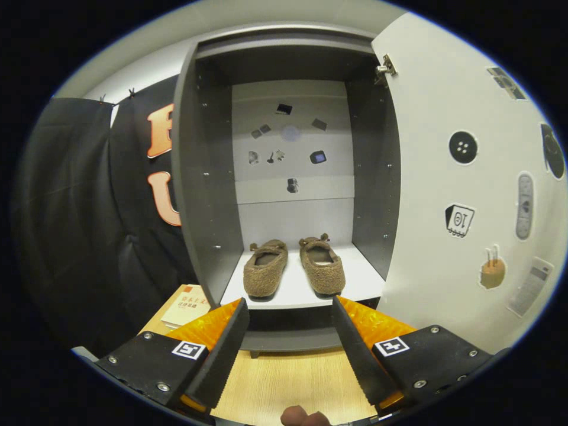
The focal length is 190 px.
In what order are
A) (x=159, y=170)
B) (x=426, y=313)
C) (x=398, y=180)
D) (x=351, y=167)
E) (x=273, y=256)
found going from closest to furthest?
(x=426, y=313) → (x=398, y=180) → (x=273, y=256) → (x=351, y=167) → (x=159, y=170)

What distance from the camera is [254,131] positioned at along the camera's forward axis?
0.51m

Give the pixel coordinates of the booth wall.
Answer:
(84,225)

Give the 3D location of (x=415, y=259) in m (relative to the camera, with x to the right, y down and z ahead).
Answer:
(0.193, 0.077, 0.230)

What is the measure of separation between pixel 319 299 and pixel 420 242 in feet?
0.69

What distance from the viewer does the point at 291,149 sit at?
0.52 meters

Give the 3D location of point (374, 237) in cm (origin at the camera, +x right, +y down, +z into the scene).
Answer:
(21.3, 6.5, 42.0)

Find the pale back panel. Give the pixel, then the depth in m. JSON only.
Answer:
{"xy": [291, 148], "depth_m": 0.522}

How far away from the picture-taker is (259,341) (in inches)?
14.65

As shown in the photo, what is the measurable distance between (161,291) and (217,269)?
2.259ft

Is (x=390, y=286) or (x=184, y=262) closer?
(x=390, y=286)

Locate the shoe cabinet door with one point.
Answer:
(462,195)

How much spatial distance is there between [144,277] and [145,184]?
0.49 m

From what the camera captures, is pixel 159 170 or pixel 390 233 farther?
pixel 159 170

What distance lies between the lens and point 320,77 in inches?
17.51

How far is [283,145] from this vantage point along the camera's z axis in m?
0.52

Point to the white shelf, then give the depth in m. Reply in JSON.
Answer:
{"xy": [362, 275], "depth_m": 0.388}

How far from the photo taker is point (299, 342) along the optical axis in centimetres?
36.0

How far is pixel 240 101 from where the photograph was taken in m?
0.48

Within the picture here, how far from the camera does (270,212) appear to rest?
56.1 centimetres

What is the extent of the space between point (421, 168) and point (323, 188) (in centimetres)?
34.3
